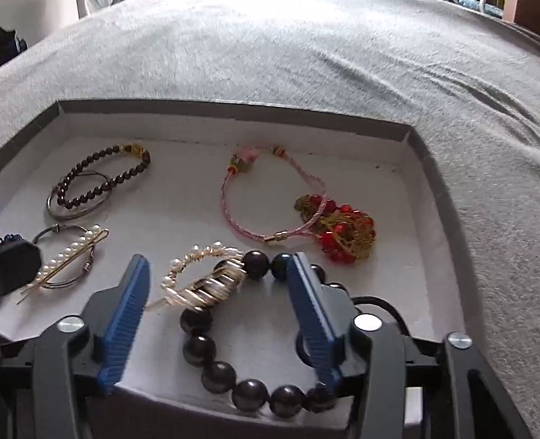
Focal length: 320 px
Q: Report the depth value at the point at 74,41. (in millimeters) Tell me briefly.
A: 434 mm from the camera.
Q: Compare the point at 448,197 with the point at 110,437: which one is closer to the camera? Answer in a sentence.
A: The point at 110,437 is closer to the camera.
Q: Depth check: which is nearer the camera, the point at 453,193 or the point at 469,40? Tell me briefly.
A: The point at 453,193, I think.
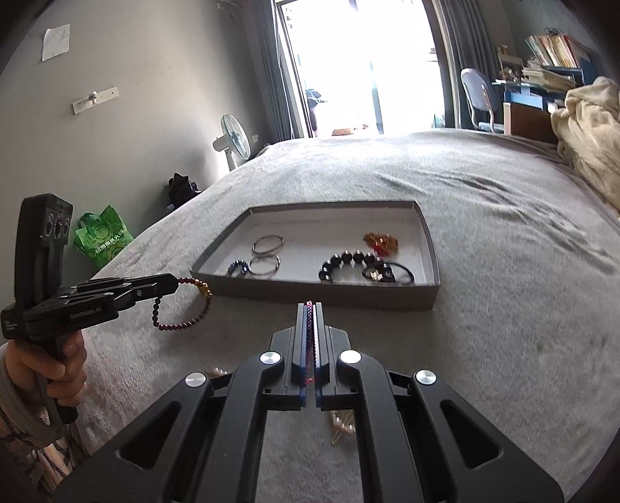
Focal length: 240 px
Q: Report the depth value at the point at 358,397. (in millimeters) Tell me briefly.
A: 63 mm from the camera.
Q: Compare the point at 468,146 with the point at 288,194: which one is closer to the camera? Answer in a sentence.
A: The point at 288,194 is closer to the camera.
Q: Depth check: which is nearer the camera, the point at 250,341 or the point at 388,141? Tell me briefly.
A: The point at 250,341, I think.
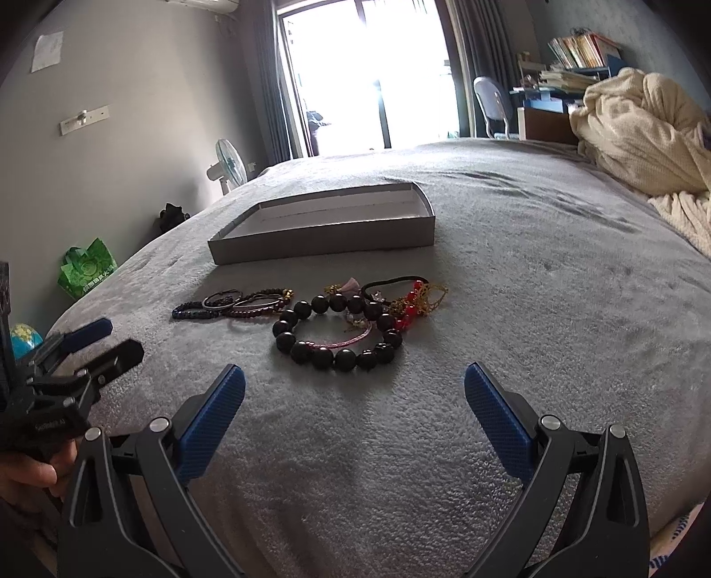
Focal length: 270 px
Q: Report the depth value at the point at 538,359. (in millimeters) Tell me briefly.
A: 146 mm from the camera.
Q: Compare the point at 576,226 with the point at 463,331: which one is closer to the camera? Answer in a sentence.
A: The point at 463,331 is closer to the camera.
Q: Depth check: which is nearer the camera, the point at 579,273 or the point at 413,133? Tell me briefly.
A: The point at 579,273, I think.
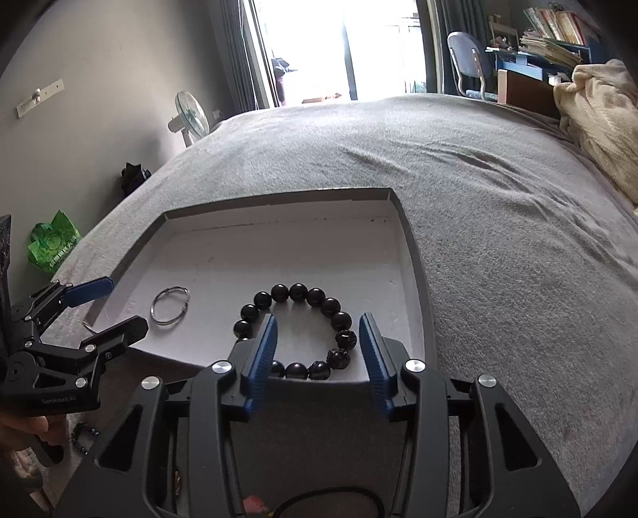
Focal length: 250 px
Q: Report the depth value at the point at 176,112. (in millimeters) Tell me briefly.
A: 1457 mm from the camera.
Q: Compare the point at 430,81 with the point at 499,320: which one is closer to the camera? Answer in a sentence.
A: The point at 499,320 is closer to the camera.
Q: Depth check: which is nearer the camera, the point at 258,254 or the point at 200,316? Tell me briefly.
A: The point at 200,316, I think.
